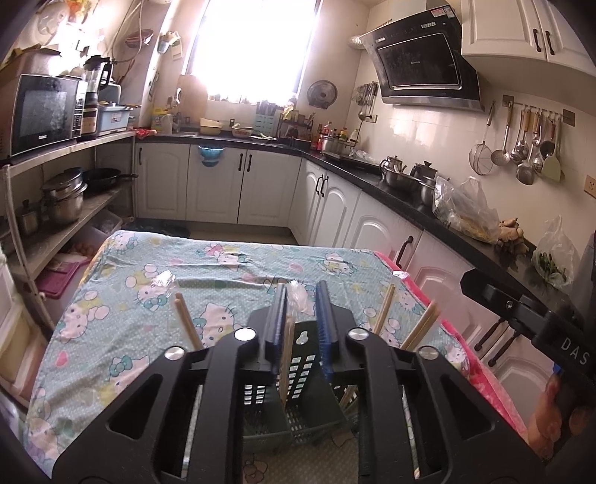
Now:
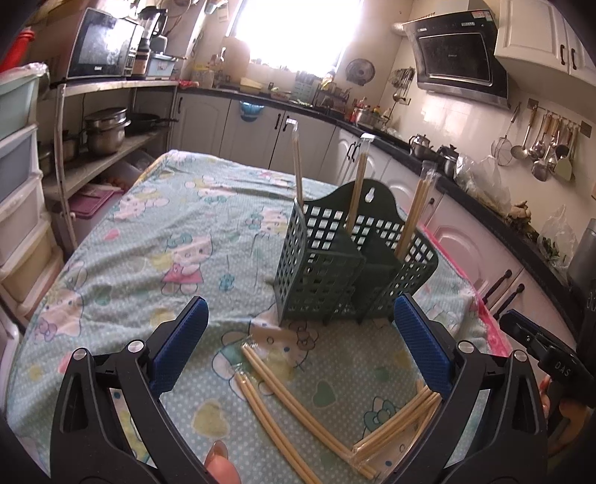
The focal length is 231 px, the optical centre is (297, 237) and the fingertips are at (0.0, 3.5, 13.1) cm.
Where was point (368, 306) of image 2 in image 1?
[324, 432]
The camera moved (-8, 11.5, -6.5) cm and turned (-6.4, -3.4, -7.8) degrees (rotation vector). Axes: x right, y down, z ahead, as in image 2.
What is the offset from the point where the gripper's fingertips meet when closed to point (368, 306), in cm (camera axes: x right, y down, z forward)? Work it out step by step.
In image 1: (324, 432)
Lens distortion: too large to triangulate
Depth ≈ 26.8 cm
Right of the camera ≈ 8.9 cm
Down from the camera ≈ 8.7 cm
From the fingertips = (right, down, depth) − fingertips = (8.9, 8.7, 26.8) − (0.0, 3.5, 13.1) = (8.9, 5.2, 13.7) cm
Between the fingers? no
